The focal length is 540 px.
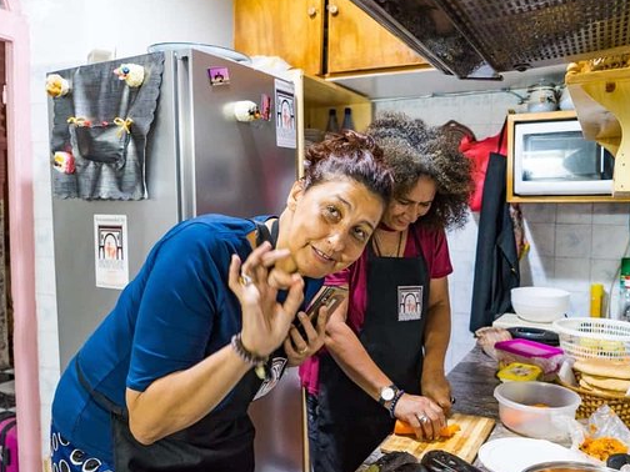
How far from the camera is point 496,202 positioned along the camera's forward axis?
2.64m

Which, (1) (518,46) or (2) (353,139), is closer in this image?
(1) (518,46)

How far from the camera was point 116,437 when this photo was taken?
1154 millimetres

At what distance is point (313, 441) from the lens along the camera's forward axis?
179 cm

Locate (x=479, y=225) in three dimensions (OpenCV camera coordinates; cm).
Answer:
(84, -5, 273)

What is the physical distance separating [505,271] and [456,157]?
112 centimetres

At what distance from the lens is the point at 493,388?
164 centimetres

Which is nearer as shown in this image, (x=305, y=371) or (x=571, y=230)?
(x=305, y=371)

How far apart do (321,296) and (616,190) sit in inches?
26.3

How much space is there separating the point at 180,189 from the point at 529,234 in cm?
191

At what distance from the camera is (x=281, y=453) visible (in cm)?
207

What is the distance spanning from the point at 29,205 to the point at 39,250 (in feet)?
0.56

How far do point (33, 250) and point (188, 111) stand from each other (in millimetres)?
926

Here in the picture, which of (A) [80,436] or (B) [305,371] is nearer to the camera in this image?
(A) [80,436]

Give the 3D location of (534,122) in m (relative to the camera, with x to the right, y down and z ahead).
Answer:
(1.00, -0.51, 2.41)

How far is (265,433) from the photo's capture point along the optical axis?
1.98 m

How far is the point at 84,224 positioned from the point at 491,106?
2.09 m

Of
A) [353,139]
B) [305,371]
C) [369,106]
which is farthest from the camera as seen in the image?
[369,106]

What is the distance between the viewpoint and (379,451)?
1.23 m

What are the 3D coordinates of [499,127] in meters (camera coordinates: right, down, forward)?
(0.99, -0.58, 2.85)

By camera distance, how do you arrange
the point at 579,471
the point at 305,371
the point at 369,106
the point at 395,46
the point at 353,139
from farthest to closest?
1. the point at 369,106
2. the point at 395,46
3. the point at 305,371
4. the point at 353,139
5. the point at 579,471

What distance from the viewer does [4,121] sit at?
4.10 metres

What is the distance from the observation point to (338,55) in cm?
261
